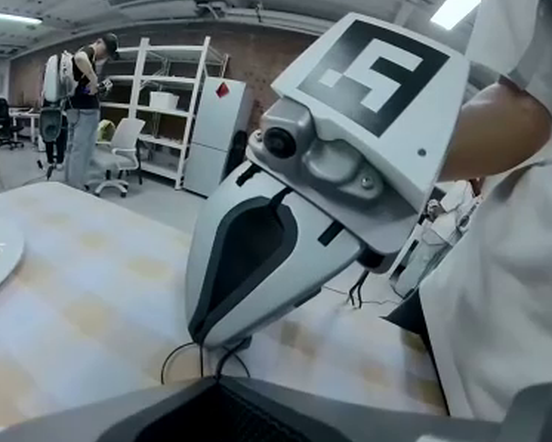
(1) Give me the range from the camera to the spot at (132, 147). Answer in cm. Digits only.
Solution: 217.3
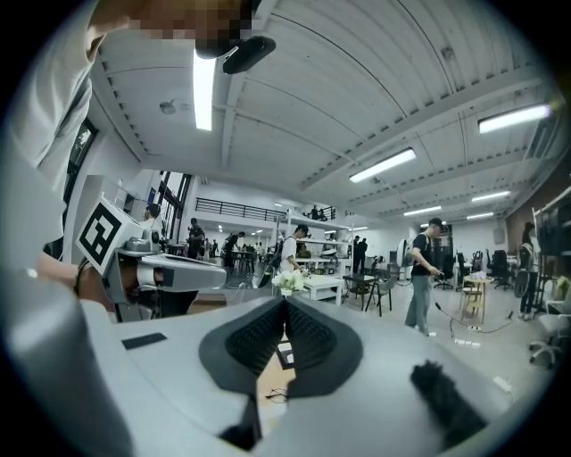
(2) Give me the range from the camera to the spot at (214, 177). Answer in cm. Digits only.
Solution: 258.1
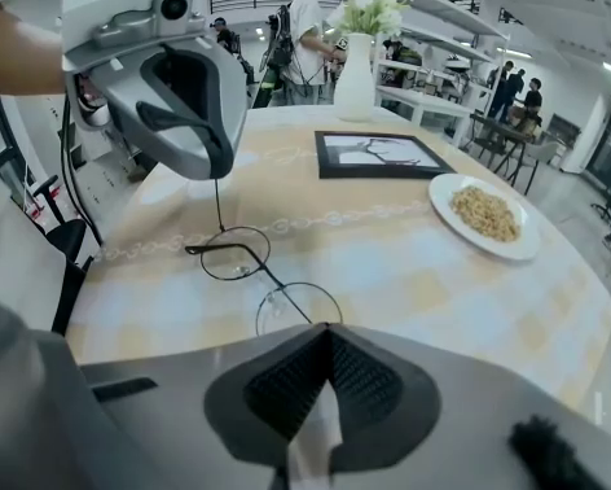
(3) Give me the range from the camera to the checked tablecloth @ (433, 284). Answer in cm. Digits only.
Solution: 13.1
